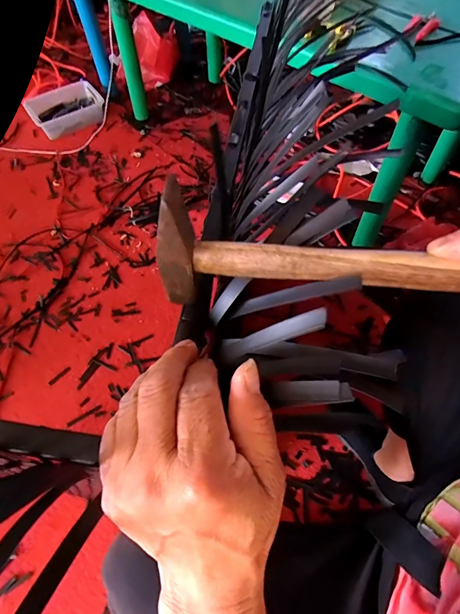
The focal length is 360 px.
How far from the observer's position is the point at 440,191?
1195 mm

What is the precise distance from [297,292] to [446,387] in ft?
1.10

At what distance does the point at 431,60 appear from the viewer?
694 millimetres

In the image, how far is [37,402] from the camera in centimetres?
84.6

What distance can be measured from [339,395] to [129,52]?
1.56 meters

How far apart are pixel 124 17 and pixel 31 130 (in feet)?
1.84

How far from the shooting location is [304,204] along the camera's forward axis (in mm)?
1084

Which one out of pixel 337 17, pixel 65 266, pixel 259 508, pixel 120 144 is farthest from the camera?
pixel 120 144

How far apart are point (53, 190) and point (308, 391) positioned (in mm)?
1351

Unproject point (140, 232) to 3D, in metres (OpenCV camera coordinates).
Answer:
(-0.286, -0.239, 1.149)

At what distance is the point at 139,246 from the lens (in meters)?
1.11

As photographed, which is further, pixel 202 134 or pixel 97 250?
pixel 202 134

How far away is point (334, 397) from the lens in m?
0.17

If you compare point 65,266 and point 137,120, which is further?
point 137,120

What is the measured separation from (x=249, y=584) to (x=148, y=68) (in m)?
1.96

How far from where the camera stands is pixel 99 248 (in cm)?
110.9

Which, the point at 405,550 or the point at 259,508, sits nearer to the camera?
the point at 259,508

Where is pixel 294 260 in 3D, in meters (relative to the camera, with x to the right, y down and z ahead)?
(0.034, -0.025, 0.193)

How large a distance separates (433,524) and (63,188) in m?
1.36

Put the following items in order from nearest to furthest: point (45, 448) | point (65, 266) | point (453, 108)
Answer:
point (45, 448)
point (453, 108)
point (65, 266)

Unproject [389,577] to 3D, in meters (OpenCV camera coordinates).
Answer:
(0.134, 0.228, 0.304)

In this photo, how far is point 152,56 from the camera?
1.60m

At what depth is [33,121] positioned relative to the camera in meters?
1.44
